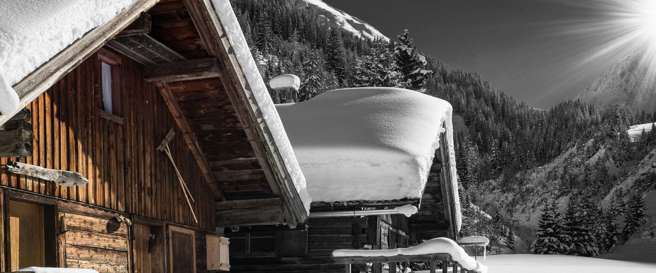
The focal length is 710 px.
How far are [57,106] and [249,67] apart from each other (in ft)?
8.61

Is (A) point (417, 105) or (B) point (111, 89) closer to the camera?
(B) point (111, 89)

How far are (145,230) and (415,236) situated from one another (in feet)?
42.9

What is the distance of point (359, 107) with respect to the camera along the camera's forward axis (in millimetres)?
19112

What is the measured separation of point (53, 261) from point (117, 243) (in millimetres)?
1410

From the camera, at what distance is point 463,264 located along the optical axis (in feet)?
45.8

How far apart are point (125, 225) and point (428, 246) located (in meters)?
5.81

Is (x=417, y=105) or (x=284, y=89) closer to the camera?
(x=417, y=105)

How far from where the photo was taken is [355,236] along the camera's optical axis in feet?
50.2

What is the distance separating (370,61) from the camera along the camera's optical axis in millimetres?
56285

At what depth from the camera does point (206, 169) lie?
11.7 m

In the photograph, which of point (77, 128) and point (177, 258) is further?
point (177, 258)

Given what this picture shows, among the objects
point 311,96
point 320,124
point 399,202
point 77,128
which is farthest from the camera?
point 311,96

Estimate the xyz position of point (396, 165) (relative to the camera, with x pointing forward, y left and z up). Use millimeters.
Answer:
(14770, -1431, -597)

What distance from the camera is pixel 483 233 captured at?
6957 centimetres

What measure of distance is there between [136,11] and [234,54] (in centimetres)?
240

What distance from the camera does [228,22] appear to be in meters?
8.94

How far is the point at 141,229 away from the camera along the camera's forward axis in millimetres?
10128

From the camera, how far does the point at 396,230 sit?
19262mm

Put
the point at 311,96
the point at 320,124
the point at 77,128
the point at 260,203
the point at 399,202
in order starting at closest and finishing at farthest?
the point at 77,128 < the point at 260,203 < the point at 399,202 < the point at 320,124 < the point at 311,96

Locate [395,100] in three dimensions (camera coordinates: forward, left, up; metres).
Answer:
(19.23, -1.83, 0.96)

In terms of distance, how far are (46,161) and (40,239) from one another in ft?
3.10

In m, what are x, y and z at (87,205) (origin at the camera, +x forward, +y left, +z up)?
(8.66, 2.90, -0.83)
